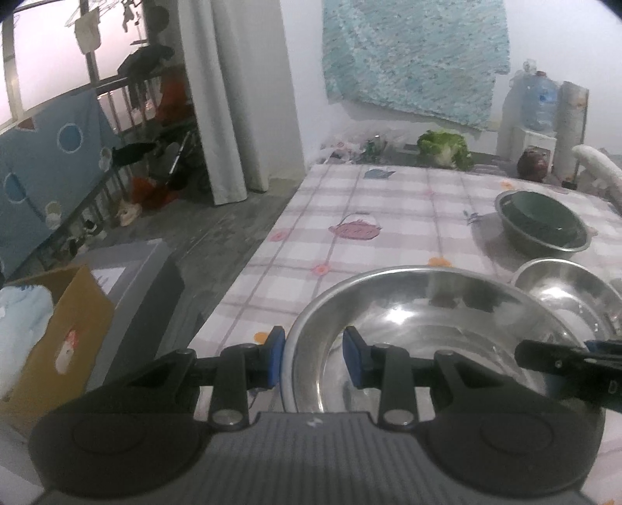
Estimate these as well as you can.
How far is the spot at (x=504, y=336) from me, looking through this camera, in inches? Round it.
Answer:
6 in, roughly.
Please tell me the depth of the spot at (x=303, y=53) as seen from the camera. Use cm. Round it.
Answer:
Depth: 151 cm.
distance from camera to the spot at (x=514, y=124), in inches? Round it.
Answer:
About 61 in from the camera.
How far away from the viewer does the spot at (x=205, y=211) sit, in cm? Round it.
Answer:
Roughly 168 cm from the viewpoint.
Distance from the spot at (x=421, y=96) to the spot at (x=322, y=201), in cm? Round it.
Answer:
Just about 182 cm.
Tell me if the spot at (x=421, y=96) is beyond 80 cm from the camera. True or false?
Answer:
True.
